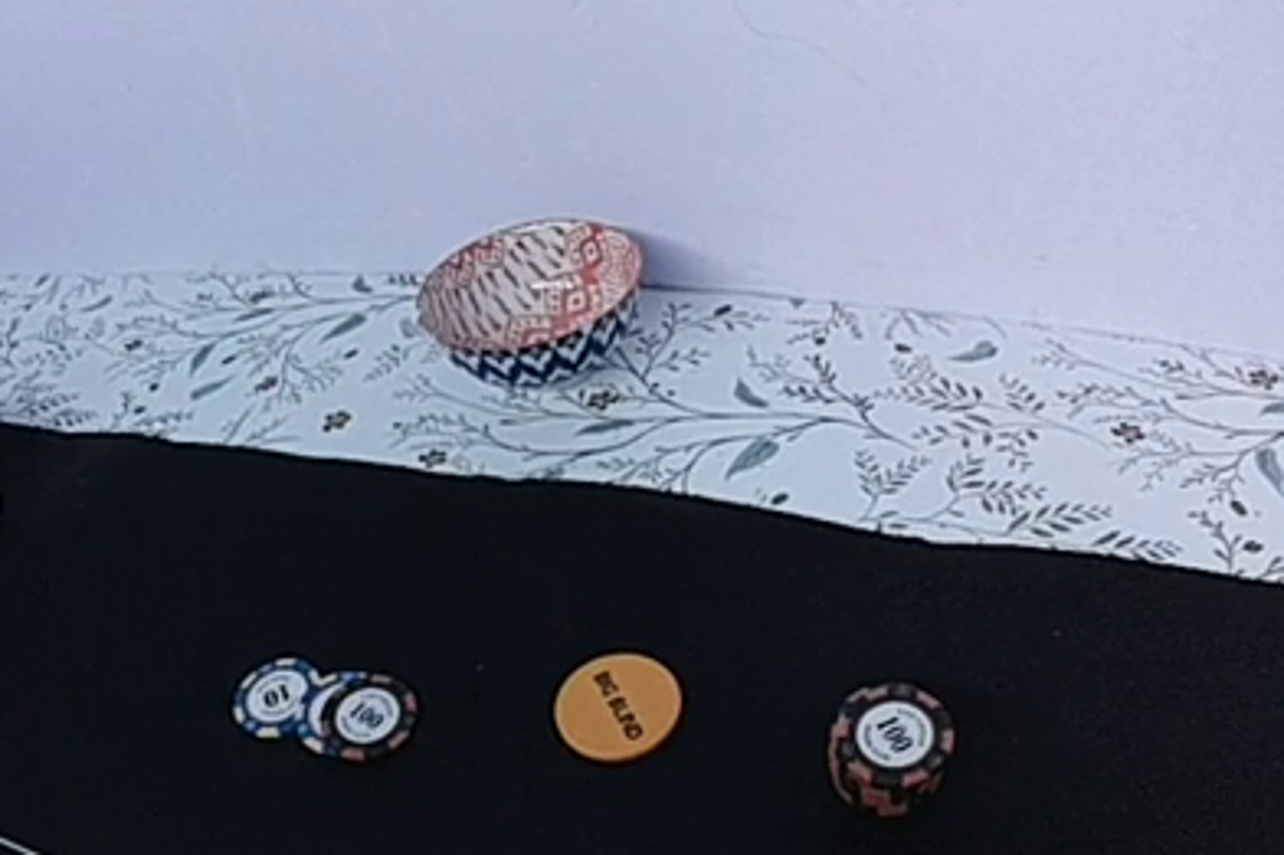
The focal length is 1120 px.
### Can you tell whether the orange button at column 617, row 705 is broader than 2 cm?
yes

